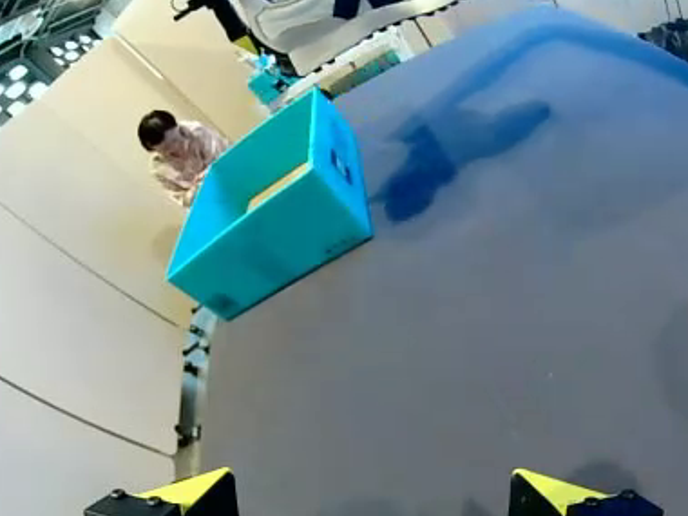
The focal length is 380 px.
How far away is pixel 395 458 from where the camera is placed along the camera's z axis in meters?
0.32

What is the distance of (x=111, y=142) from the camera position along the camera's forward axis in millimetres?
2199

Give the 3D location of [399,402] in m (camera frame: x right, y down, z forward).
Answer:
(0.054, 0.143, 0.357)

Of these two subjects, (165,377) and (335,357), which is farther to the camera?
(165,377)

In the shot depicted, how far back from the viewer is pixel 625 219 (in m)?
0.33

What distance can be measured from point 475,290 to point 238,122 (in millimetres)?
2730

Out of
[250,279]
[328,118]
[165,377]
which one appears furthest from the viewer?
[165,377]

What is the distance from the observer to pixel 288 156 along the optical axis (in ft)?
2.75

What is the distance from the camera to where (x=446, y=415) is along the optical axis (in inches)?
12.56

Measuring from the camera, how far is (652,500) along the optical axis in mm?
167

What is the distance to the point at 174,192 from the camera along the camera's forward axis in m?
1.97

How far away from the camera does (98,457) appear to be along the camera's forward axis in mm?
1236

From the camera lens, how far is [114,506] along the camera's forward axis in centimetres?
6.0

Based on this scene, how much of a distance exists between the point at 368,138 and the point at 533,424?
63.0 cm

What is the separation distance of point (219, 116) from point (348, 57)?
142.6cm

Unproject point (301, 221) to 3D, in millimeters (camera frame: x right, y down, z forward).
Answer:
(-57, -49, 512)

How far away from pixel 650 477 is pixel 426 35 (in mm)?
2390

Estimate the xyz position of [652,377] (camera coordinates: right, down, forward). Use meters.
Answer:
(0.251, 0.085, 0.225)

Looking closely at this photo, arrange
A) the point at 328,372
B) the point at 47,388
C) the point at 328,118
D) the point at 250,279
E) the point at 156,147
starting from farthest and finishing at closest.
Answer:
1. the point at 156,147
2. the point at 47,388
3. the point at 328,118
4. the point at 250,279
5. the point at 328,372

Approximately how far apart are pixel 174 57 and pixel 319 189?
2.59 meters

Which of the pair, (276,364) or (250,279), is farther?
(250,279)

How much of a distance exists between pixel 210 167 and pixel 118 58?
7.793 ft

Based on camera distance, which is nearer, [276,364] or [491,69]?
[276,364]
